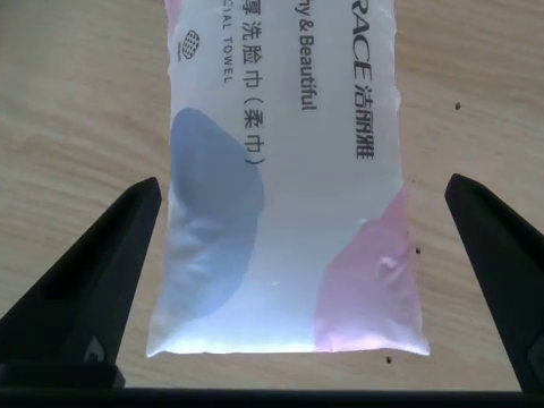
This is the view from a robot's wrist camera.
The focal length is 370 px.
Operator: Give the depth of pixel (x=121, y=64) relative to the camera.
Robot: The depth is 0.217 m.
Operator: If I'm looking through this camera, how far away is pixel (x=337, y=252)?
Robot: Roughly 0.121 m.
Operator: Depth of pixel (x=60, y=224) from the viewer?
Robot: 0.209 m or so.
Operator: dist pixel (x=406, y=26) to pixel (x=60, y=224)?
Robot: Around 0.234 m.
Operator: the depth at pixel (x=406, y=26)?
Robot: The camera is 0.222 m from pixel (x=406, y=26).
Operator: depth from camera for pixel (x=424, y=49)
Robot: Estimated at 0.222 m.
